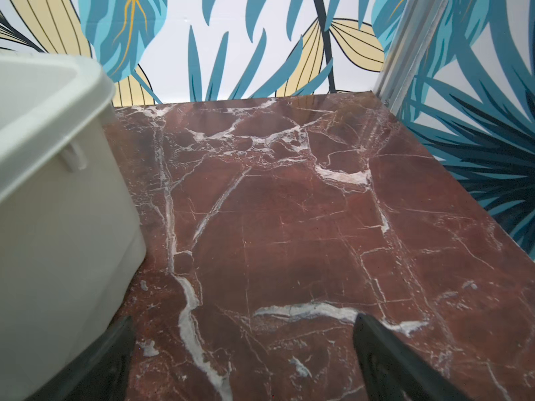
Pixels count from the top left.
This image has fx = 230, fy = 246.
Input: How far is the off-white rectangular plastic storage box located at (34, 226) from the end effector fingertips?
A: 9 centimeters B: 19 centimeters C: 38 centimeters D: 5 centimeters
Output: A
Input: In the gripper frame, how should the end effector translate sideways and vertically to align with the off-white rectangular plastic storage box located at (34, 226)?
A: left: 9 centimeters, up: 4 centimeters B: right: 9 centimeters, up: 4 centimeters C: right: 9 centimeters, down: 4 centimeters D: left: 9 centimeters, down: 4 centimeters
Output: A
